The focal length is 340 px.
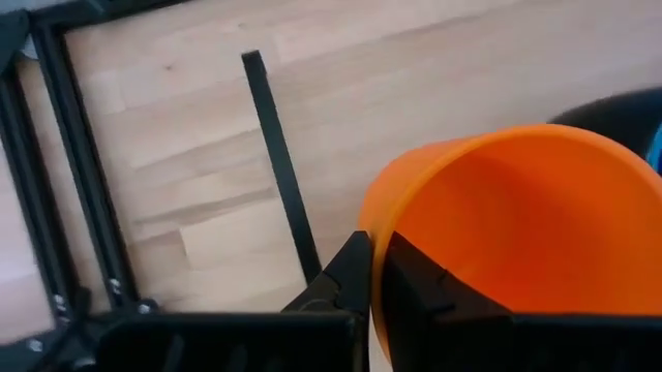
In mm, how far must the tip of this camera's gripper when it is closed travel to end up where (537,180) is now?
81

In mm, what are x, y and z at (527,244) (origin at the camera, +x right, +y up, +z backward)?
(87, -25, -151)

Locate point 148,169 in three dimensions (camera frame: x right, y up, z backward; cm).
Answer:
(-19.5, 2.1, -34.9)

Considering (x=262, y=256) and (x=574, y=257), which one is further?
(x=262, y=256)

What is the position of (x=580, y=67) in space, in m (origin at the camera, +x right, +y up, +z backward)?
(0.305, 0.151, -0.409)

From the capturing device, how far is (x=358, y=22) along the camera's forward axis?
0.39 metres

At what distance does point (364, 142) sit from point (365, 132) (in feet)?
0.04

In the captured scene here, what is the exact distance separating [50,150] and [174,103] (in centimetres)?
12.4

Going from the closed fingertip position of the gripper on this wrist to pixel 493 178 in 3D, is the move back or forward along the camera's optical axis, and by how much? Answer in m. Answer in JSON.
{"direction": "forward", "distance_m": 0.044}

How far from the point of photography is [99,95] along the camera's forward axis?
347 mm

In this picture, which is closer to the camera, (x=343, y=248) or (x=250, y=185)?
(x=343, y=248)

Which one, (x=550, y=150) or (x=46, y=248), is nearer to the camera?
(x=550, y=150)

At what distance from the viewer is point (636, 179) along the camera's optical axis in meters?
0.10

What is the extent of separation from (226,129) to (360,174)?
154 mm

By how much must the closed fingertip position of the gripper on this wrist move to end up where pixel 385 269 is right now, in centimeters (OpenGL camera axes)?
(0.3, -0.1, 2.7)

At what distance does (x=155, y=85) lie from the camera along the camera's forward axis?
355mm

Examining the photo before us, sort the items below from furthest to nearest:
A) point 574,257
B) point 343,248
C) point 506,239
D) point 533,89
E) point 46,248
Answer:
1. point 533,89
2. point 46,248
3. point 506,239
4. point 574,257
5. point 343,248

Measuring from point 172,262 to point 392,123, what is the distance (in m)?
0.28

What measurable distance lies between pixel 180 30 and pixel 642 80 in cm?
55.8

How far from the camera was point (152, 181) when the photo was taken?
1.145ft

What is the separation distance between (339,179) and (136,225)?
219 mm

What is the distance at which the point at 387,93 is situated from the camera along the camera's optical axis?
1.259ft

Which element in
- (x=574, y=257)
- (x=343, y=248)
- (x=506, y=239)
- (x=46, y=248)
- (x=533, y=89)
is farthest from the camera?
(x=533, y=89)

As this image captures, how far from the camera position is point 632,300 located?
0.11 metres

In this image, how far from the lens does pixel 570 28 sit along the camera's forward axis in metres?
0.41

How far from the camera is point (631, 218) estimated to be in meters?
0.11

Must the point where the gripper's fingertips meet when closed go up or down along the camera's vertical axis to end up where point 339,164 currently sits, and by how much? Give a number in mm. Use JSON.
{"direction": "up", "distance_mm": 47}
